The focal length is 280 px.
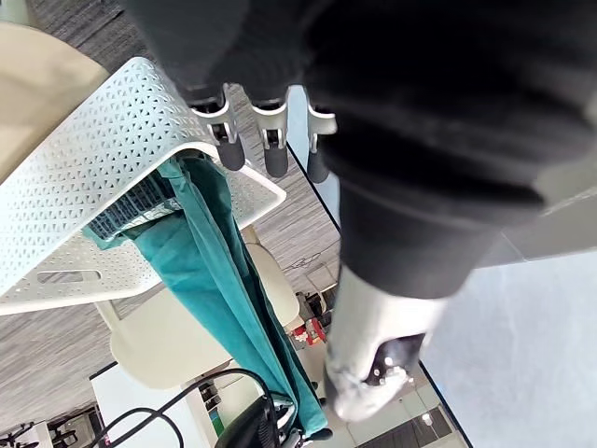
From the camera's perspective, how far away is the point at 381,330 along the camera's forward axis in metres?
0.081

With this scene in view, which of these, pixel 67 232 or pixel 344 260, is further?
pixel 67 232

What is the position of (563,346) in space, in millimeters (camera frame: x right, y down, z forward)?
(379, 170, 412)

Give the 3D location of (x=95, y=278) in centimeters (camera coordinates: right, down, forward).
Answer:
(-38.2, 8.5, 50.9)

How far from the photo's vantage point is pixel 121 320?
553 millimetres

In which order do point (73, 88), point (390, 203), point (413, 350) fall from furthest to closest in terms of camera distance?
point (73, 88) > point (413, 350) > point (390, 203)

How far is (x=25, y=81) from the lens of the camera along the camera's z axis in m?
0.261

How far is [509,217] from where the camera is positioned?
0.061m

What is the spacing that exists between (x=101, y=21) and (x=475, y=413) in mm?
981

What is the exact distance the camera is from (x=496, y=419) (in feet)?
1.372

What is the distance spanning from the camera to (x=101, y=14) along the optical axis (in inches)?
21.93

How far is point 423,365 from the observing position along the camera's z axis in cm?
44.8

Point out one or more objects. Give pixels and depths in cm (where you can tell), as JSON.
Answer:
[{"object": "basket", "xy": [94, 168], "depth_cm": 29.6}, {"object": "hanging cloth", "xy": [225, 281]}]

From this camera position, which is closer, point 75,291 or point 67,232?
point 67,232

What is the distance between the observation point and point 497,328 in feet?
1.418

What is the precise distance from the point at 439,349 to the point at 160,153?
1.548 ft

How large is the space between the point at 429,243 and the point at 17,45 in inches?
14.24

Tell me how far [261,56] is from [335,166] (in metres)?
0.030
